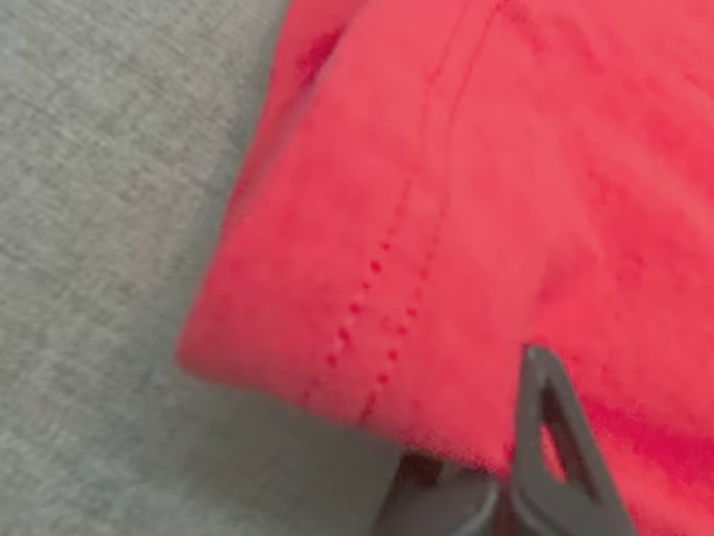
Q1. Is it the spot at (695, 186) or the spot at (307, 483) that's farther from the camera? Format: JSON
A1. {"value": "spot at (695, 186)"}

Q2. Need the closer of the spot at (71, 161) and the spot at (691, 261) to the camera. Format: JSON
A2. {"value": "spot at (71, 161)"}

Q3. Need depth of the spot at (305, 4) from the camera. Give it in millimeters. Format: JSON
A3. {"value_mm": 152}

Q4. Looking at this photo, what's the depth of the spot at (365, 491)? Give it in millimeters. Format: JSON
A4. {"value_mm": 116}

